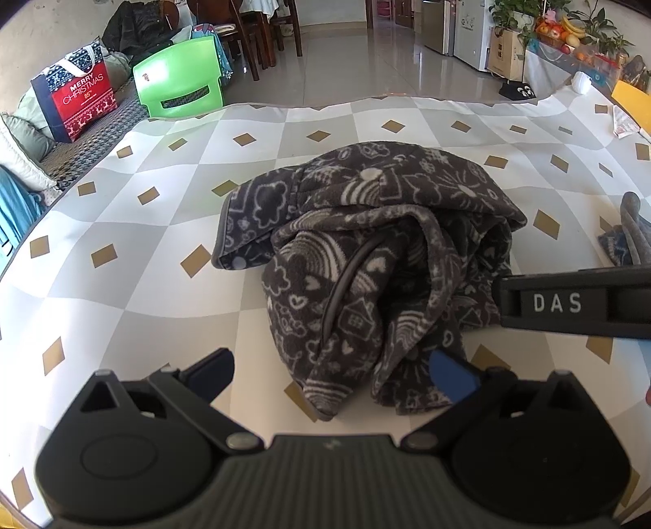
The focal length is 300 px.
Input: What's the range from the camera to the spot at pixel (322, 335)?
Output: 23.7 cm.
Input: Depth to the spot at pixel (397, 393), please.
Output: Roughly 24.8 cm.
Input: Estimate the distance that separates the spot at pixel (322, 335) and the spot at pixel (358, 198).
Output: It's about 10.9 cm.
